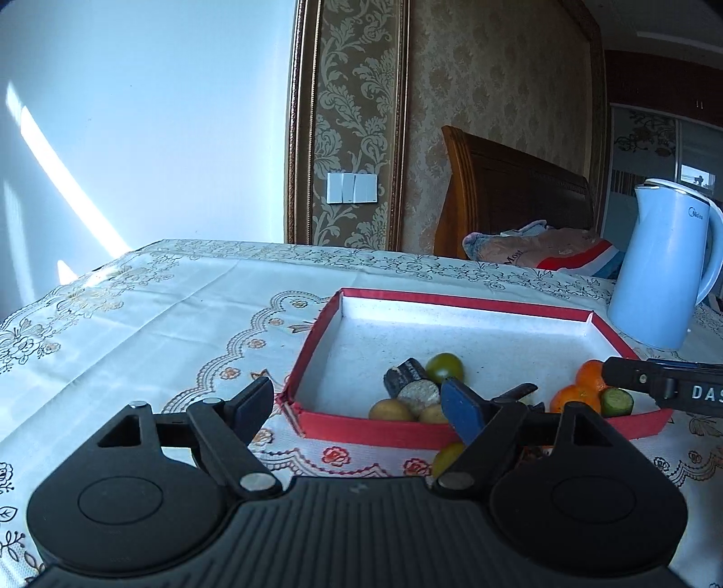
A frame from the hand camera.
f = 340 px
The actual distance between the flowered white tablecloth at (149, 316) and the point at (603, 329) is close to 53 centimetres.
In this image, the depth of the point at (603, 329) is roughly 32 centimetres.
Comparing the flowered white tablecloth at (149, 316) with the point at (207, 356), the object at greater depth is the flowered white tablecloth at (149, 316).
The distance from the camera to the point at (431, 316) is 36 centimetres.
